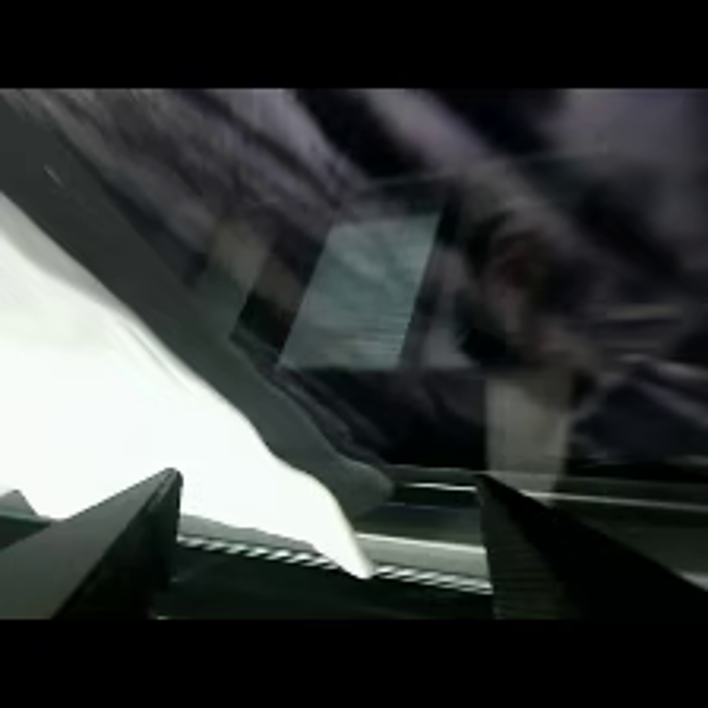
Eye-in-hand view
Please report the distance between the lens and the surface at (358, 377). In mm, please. Approx. 202 millimetres
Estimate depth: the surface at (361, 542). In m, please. Approx. 0.292 metres
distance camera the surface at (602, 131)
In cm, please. Approx. 12.3 centimetres
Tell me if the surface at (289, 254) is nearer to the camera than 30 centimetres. Yes
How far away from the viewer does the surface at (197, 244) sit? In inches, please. Approx. 7.0 inches
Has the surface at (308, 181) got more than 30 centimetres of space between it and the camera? No
